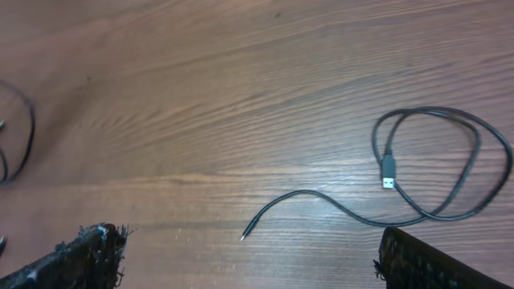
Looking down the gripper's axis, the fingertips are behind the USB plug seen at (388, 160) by 21.4 cm.
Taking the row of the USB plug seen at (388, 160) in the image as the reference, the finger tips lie below it.
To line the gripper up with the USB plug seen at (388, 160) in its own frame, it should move 16.5 cm right and 8.3 cm down.
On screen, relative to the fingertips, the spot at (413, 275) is lower.
